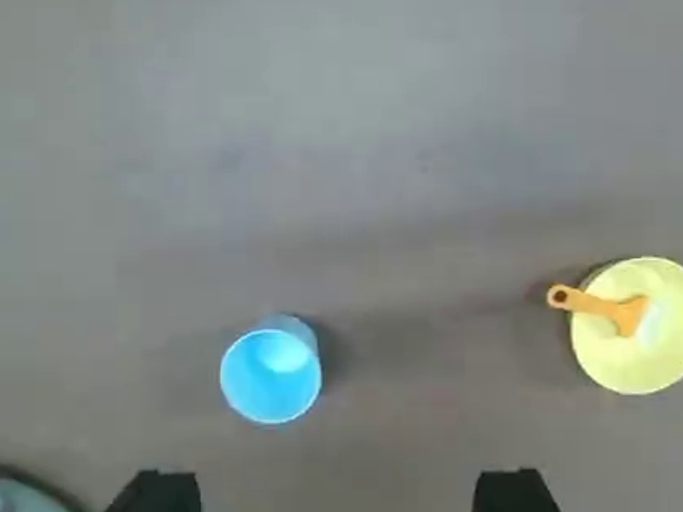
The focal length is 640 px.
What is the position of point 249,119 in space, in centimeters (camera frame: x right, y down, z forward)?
(-7.6, -11.3, 54.0)

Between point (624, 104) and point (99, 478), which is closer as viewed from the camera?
point (624, 104)

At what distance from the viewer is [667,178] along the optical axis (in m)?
0.536

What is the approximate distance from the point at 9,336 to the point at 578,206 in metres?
0.514

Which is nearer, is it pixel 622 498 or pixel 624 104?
pixel 624 104

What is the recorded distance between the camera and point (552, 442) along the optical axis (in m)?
0.580

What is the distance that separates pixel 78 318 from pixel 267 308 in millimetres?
167

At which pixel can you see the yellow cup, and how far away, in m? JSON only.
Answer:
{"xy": [647, 328], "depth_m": 0.553}

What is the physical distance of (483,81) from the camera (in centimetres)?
52.9

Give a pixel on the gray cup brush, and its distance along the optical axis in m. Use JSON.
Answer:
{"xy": [594, 305], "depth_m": 0.514}

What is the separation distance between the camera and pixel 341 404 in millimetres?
580

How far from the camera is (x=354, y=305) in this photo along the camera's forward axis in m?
0.564

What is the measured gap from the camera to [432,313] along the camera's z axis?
0.563 meters

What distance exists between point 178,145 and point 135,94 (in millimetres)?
52

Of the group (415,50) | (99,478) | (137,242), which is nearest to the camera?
(415,50)

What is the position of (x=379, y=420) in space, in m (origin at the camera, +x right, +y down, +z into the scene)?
(0.035, 0.152, 0.582)

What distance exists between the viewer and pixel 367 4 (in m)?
0.522

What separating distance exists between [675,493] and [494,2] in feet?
1.591

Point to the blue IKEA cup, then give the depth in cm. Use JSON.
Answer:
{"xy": [272, 372], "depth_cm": 56.9}

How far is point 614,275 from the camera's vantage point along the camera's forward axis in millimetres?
540
